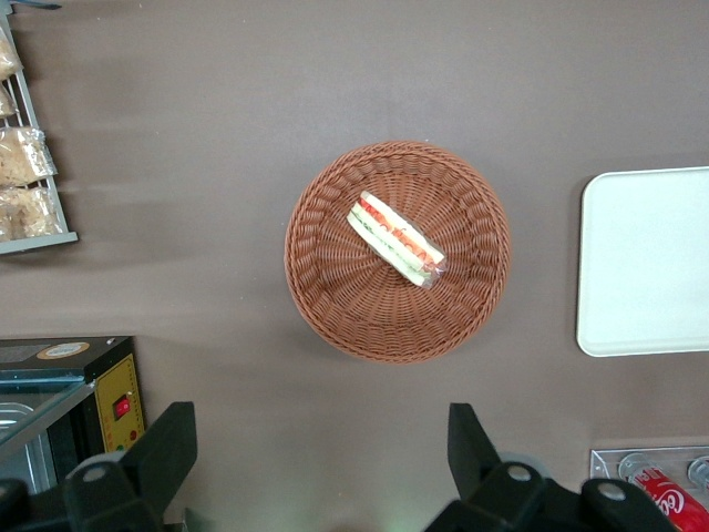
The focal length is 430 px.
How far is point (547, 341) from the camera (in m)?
0.636
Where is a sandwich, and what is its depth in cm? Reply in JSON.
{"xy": [396, 239], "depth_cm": 51.2}
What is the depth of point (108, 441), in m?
0.565
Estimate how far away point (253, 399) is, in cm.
66.2
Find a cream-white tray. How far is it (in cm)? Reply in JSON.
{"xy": [648, 261], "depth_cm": 60.7}
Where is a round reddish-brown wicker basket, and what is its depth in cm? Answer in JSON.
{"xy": [331, 292], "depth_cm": 61.2}
